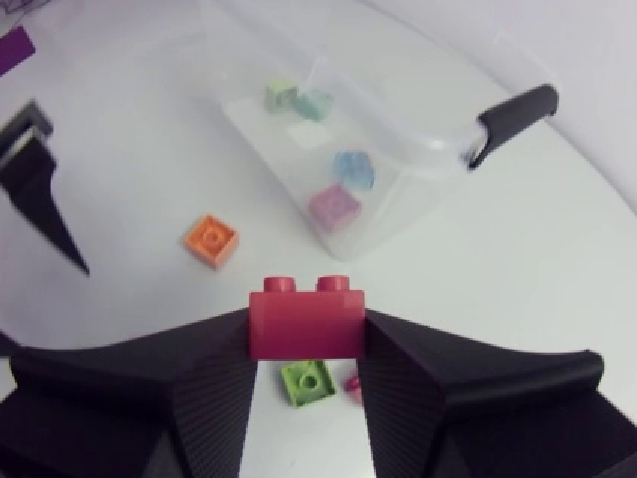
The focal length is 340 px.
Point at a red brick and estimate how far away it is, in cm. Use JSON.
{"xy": [307, 319], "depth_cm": 9.3}
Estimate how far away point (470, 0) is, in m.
0.440
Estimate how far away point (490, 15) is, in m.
0.434
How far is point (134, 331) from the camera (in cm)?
23.5
